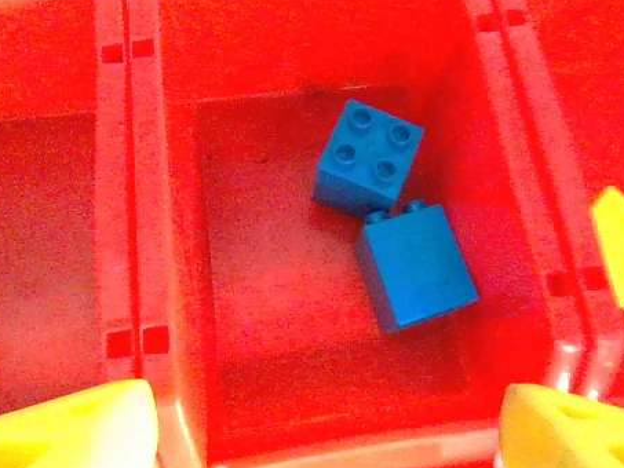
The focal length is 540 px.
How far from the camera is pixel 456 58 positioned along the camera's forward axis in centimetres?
19.2

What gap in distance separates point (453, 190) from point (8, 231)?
0.600ft

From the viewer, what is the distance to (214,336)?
21.7cm

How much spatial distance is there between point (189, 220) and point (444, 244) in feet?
0.305

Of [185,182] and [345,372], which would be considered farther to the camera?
[345,372]

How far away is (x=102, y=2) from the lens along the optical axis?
171mm

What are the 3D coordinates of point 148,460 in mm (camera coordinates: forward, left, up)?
(94, 28, -38)

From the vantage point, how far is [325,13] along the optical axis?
0.201 meters

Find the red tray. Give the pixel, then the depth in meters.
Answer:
(141, 154), 0.157 meters

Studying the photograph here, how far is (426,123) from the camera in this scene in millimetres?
233

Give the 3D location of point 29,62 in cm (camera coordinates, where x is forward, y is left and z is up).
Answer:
(20.3, 10.7, 6.5)

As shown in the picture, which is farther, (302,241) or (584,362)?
(302,241)

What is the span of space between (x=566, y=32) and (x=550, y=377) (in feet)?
0.511

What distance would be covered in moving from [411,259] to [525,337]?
4.9cm

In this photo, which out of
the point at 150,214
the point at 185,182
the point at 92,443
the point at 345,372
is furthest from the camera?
the point at 345,372

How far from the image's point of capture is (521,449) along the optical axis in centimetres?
8.7

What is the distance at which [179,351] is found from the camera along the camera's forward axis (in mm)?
146

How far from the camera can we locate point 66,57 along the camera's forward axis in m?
0.202
